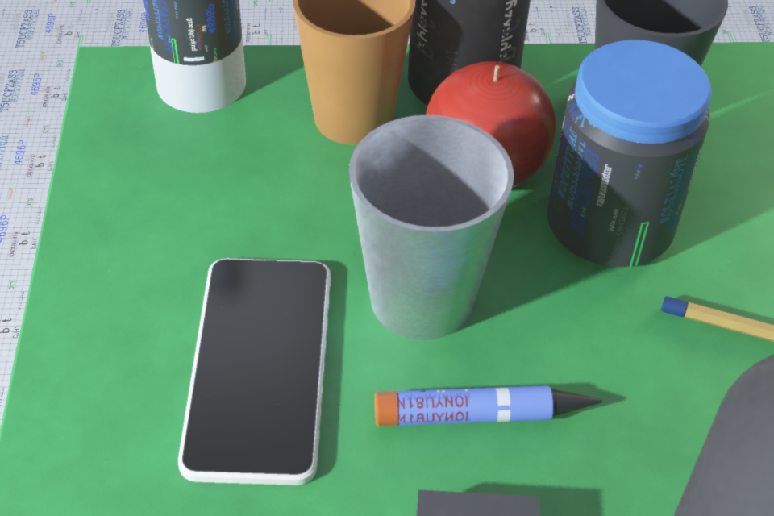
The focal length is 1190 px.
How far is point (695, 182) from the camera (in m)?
0.75
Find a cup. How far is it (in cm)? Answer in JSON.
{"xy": [353, 63], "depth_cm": 70.6}
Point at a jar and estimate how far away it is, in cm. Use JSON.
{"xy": [628, 151], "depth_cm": 63.0}
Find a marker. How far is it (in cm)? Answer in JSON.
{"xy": [476, 405], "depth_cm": 61.8}
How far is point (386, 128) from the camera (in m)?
0.63
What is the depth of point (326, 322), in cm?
66.5
